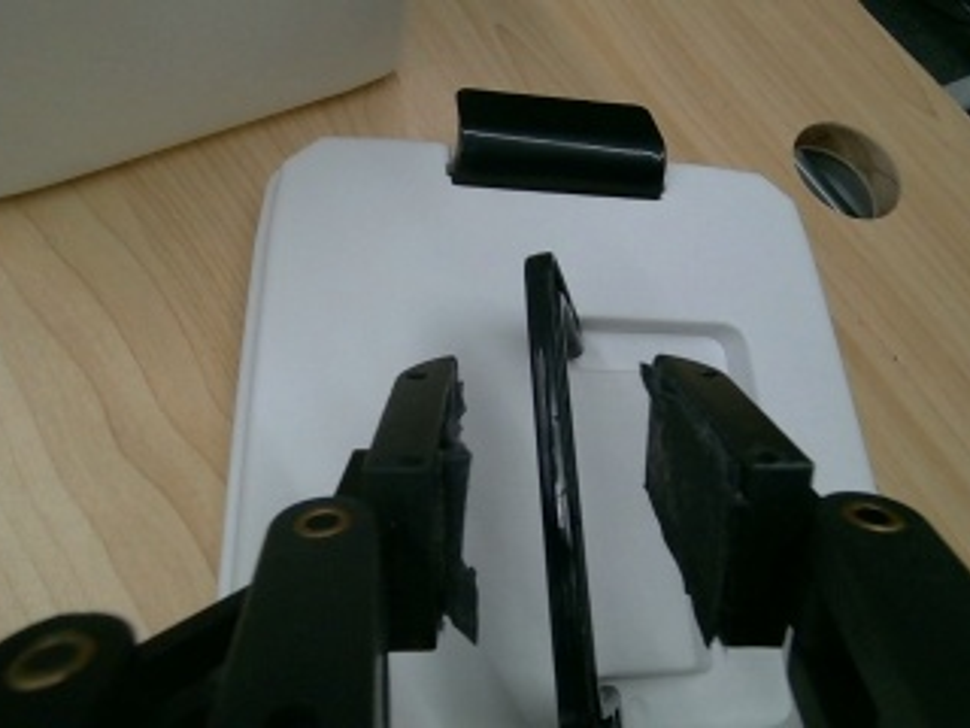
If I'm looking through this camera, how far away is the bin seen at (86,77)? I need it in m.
0.177 m
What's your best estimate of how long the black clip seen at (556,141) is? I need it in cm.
6.5 cm
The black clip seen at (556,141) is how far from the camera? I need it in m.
0.203 m
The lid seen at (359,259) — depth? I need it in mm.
187 mm
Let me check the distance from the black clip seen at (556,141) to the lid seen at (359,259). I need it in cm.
7.1 cm
